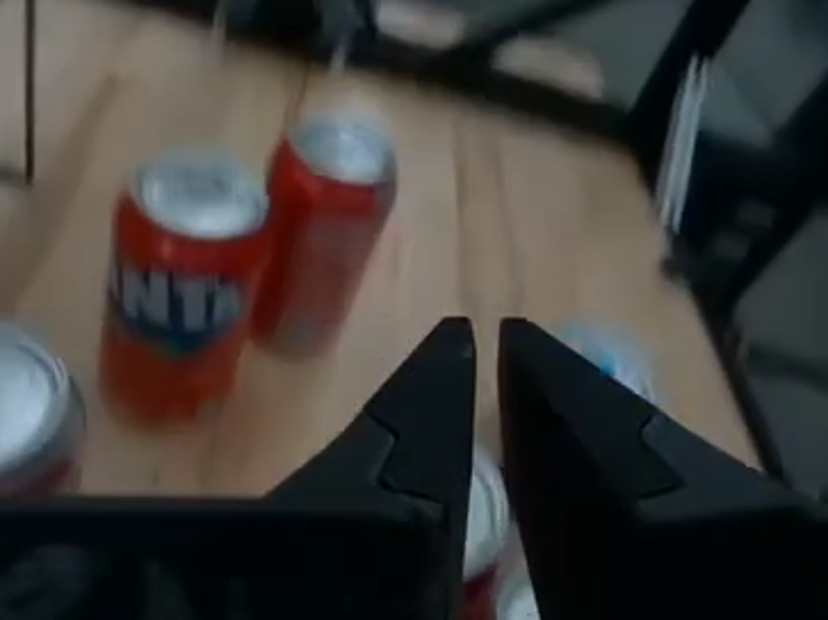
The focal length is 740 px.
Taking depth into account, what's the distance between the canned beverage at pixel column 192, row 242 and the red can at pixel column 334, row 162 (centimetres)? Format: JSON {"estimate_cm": 9.3}
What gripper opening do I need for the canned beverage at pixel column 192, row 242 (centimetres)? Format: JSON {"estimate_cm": 5.5}
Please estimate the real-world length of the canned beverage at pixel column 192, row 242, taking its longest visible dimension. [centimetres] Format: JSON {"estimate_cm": 12.4}
